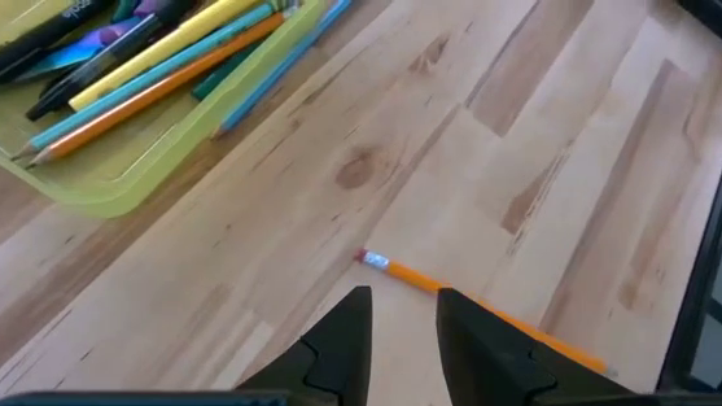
Q1. In a mirrored copy of this image, which would be further left, the black marker @ column 8, row 62 or the orange pencil @ column 371, row 258?
A1. the orange pencil

Q2. If I tell a helper to swap the black marker @ column 8, row 62 with the light blue pencil @ column 221, row 36, in which direction would they carry the black marker @ column 8, row 62 across the image, right or left?
A2. right

Q3. To pass between the light blue pencil @ column 221, row 36 and the orange pencil @ column 371, row 258 without going around either, which side of the light blue pencil @ column 221, row 36 should the fingers skim past, left or right?
A3. right

Q4. If one sentence says the yellow-green supply box @ column 103, row 180 is not left of centre and another says the yellow-green supply box @ column 103, row 180 is not right of centre, which sentence is correct, the first or the second?
A4. the second

